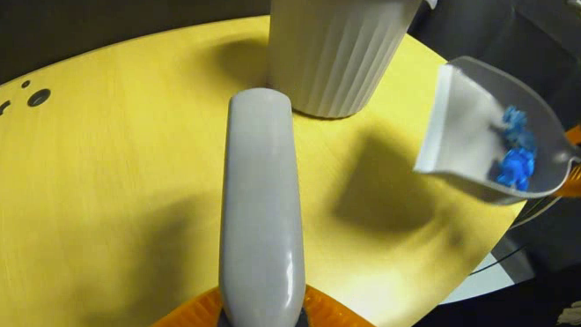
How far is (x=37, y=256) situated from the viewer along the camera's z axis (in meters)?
0.20

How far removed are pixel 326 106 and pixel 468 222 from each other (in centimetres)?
27.1

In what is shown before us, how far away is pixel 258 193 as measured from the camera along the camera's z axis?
0.12m

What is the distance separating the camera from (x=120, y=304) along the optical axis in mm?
204

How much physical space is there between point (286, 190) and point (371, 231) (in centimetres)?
21.0

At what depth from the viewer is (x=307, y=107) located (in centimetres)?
38.8

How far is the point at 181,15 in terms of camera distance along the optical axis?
0.49 meters

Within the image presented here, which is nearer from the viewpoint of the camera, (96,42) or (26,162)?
(26,162)

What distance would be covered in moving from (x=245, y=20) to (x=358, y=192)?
52.4 centimetres

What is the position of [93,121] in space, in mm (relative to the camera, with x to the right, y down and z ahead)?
(-288, -70, 338)

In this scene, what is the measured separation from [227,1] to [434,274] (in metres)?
0.67

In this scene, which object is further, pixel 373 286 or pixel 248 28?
pixel 248 28

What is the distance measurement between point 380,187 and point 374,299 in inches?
6.10

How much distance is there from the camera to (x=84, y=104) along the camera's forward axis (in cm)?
35.5

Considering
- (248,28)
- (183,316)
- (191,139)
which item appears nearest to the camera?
(183,316)

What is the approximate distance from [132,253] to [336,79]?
324 mm

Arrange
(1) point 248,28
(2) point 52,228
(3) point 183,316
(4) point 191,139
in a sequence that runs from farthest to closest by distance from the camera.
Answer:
(1) point 248,28 → (4) point 191,139 → (2) point 52,228 → (3) point 183,316

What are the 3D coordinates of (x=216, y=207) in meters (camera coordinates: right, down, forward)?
(-0.080, 0.054, 0.293)

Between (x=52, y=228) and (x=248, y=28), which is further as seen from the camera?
(x=248, y=28)

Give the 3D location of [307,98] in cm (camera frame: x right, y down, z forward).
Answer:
(2.4, -10.0, 37.2)

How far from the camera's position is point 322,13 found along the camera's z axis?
0.26 meters

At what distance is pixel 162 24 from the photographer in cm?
49.2

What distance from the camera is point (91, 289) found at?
20.5cm
